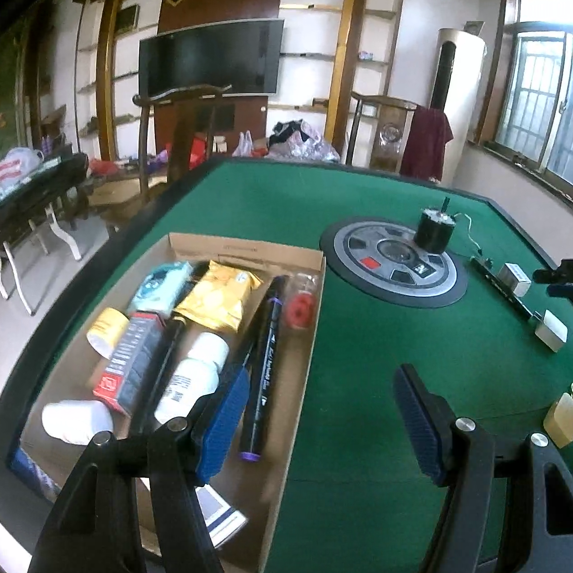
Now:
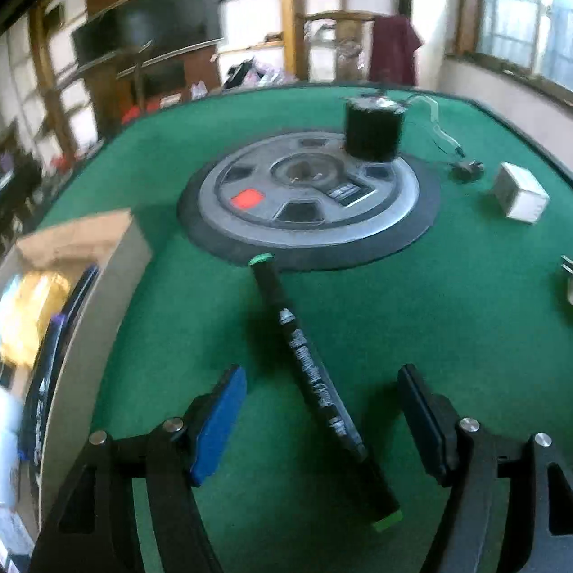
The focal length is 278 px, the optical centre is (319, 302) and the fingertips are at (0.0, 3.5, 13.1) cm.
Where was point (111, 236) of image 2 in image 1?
[293, 263]
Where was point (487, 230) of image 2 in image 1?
[492, 299]
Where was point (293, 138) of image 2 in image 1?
[381, 226]
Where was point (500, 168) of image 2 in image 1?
[504, 266]
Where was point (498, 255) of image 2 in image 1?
[498, 313]
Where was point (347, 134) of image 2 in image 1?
[418, 232]
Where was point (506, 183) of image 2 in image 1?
[509, 277]
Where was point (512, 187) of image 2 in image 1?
[513, 279]
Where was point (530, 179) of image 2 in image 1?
[522, 273]
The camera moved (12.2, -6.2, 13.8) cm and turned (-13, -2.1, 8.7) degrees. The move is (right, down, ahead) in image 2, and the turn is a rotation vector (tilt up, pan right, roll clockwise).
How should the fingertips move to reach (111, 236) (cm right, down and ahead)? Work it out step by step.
Same point in image 1: (293, 263)
Lens distortion: too large to triangulate
Depth ≈ 14.6 cm
Right of the camera ≈ -14.2 cm
Down from the camera ≈ -4.4 cm
Offset = (right, down, depth) - fingertips = (-14.2, -4.4, 14.6) - (0.0, 3.5, 13.1) = (-14.2, -7.9, 1.5) cm
Would the fingertips close on that exact spot? no
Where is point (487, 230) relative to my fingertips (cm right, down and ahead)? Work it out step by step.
Same point in image 1: (492, 299)
Lens distortion: too large to triangulate
Depth ≈ 18.6 cm
Right of the camera ≈ 13.4 cm
Down from the camera ≈ -5.7 cm
Offset = (right, down, depth) - fingertips = (13.4, -5.7, 18.6) - (0.0, 3.5, 13.1) = (13.4, -9.2, 5.5) cm
Would the fingertips close on that exact spot? no
